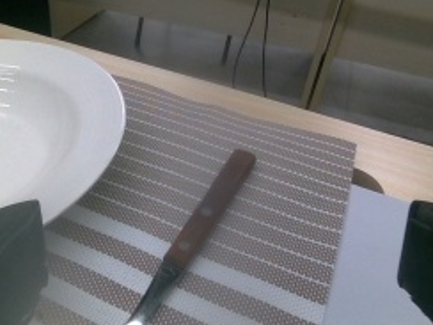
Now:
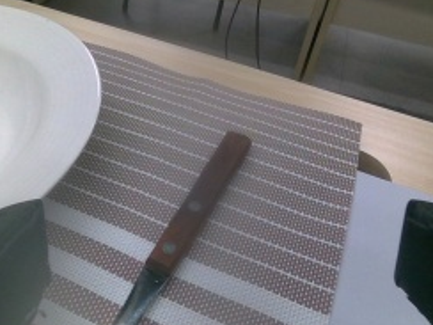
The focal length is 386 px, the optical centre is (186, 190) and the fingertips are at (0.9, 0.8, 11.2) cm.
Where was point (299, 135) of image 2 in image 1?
[298, 153]
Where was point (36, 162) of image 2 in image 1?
[71, 172]
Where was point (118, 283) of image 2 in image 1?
[139, 276]
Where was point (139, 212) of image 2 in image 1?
[157, 217]
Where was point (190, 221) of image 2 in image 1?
[202, 224]
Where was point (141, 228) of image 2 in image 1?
[159, 230]
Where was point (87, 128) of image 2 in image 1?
[113, 146]
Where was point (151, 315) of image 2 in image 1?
[169, 302]
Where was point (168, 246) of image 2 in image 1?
[183, 245]
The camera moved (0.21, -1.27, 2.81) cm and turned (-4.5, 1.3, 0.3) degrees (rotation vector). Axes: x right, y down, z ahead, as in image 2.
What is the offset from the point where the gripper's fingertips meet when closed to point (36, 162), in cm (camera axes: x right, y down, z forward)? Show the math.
Match in image 1: (71, 172)
Lens distortion: small
With the camera's turn undone = (71, 172) rotated by (4.5, -1.3, -0.3) degrees = (60, 142)
Parallax in x = 60 - 36 = 24 px
Pixels from centre = 60 - 186 = -126 px
Depth = (focal length * move right - pixels from centre * move ahead) / parallax = (386 * 0.21 - (-126) * 2.81) / 24 = (81.06 - (-354.06)) / 24 = 435.12 / 24 = 18.1 cm
Right of the camera = (x - centre x) * depth / focal length = (36 - 186) * 18.1 / 386 = -7.0 cm
Down from the camera = (y - centre y) * depth / focal length = (162 - 190) * 18.1 / 386 = -1.3 cm
From the fingertips = (right, down, depth) - fingertips = (-7.0, -1.3, 18.1) - (0.9, 0.8, 11.2) = (-7.9, -2.1, 6.9) cm
Between the fingers? no
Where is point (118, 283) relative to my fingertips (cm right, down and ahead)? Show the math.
Match in image 1: (139, 276)
Lens distortion: small
With the camera's turn undone = (139, 276) rotated by (4.5, -1.3, -0.3) degrees = (131, 245)
Parallax in y = 245 - 283 = -38 px
Pixels from centre = 245 - 190 = 55 px
Depth = (focal length * move down - pixels from centre * move ahead) / parallax = (386 * (-1.27) - 55 * 2.81) / (-38) = (-490.22 - 154.55) / (-38) = -644.77 / (-38) = 17.0 cm
Right of the camera = (x - centre x) * depth / focal length = (118 - 186) * 17.0 / 386 = -3.0 cm
Down from the camera = (y - centre y) * depth / focal length = (283 - 190) * 17.0 / 386 = 4.1 cm
From the fingertips = (right, down, depth) - fingertips = (-3.0, 4.1, 17.0) - (0.9, 0.8, 11.2) = (-3.9, 3.3, 5.8) cm
Between the fingers? no
